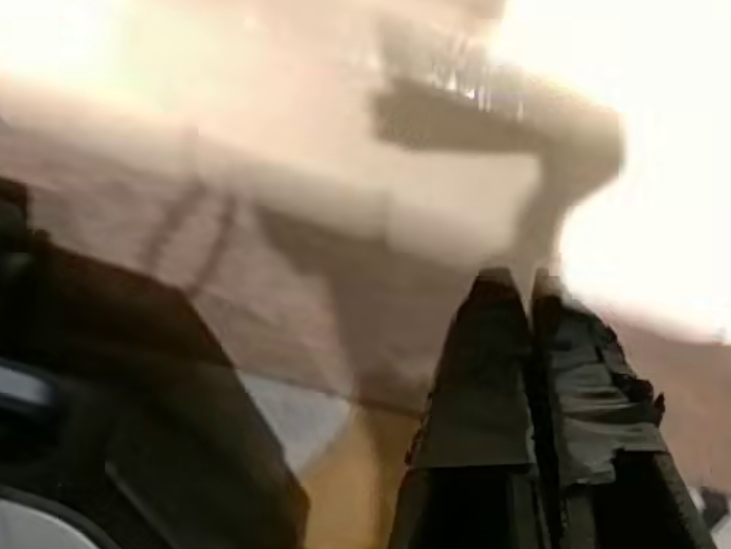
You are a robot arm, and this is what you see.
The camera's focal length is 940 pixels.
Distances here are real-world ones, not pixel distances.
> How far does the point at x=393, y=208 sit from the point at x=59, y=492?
Approximately 0.274 m
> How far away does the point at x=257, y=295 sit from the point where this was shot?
Approximately 0.581 m
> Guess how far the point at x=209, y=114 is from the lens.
Approximately 0.534 m
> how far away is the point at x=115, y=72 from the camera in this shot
Approximately 0.529 m
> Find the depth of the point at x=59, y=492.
Approximately 0.337 m
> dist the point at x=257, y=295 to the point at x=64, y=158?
Approximately 0.134 m
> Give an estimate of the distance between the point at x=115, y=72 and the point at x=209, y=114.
Approximately 0.053 m
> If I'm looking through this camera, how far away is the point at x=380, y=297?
Approximately 0.575 m
